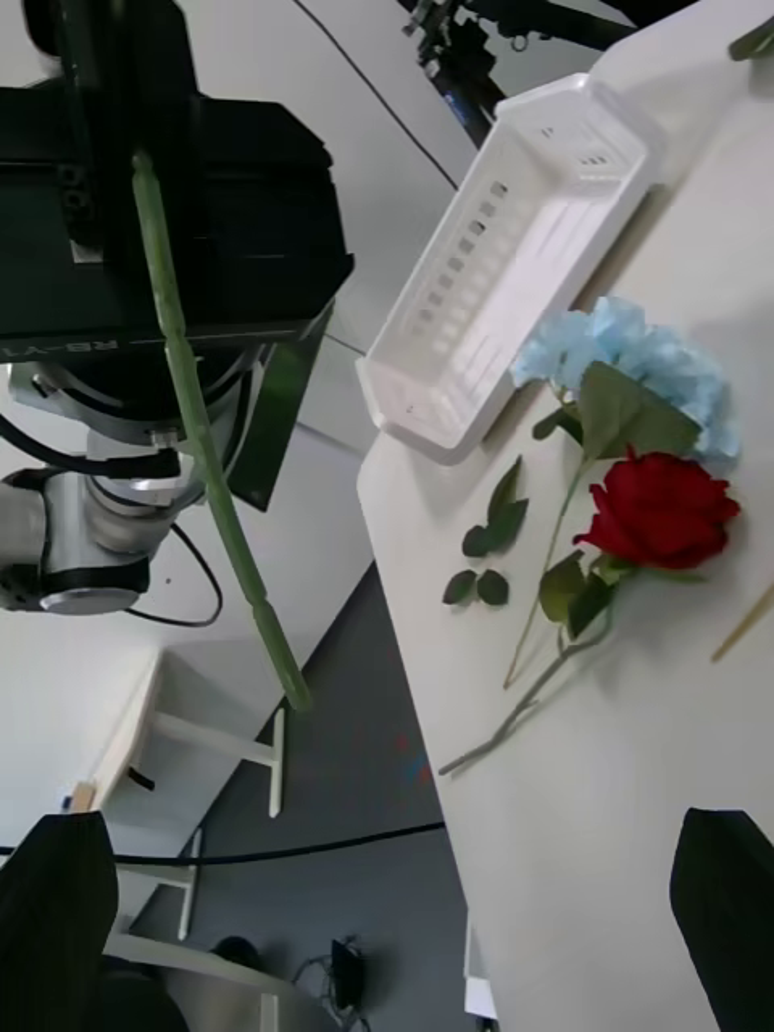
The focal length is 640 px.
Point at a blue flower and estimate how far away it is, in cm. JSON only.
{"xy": [563, 352], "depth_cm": 44.5}
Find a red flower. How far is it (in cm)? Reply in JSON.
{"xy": [660, 510], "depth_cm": 34.7}
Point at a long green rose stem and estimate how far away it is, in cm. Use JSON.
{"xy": [149, 202], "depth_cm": 15.1}
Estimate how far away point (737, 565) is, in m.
0.350
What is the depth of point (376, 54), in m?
2.033
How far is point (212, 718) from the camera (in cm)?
329.9
